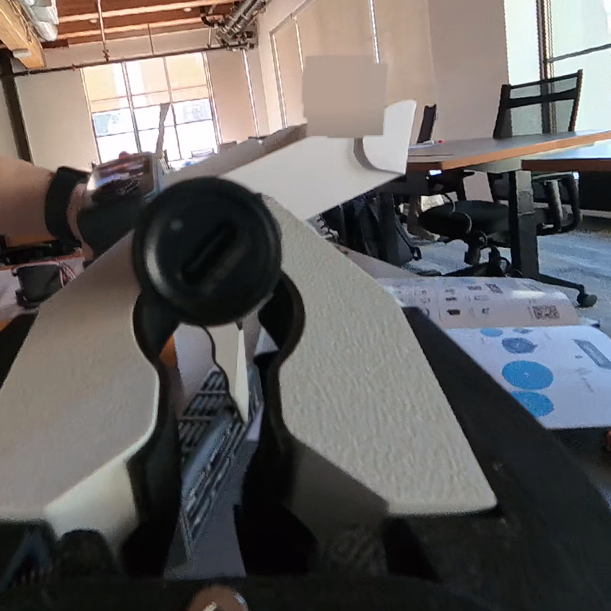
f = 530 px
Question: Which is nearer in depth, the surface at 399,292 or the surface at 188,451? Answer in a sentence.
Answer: Depth-wise, of the surface at 399,292 and the surface at 188,451, the nearer is the surface at 188,451.

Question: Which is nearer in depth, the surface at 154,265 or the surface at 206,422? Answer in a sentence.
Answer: Depth-wise, of the surface at 154,265 and the surface at 206,422, the nearer is the surface at 154,265.

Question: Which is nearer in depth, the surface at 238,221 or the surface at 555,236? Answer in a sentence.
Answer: Depth-wise, of the surface at 238,221 and the surface at 555,236, the nearer is the surface at 238,221.

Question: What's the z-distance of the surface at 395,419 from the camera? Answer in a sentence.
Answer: By my estimate, the surface at 395,419 is 8 cm from the camera.

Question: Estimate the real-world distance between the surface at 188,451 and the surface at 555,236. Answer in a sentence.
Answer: The 3D distance between the surface at 188,451 and the surface at 555,236 comes to 400 cm.

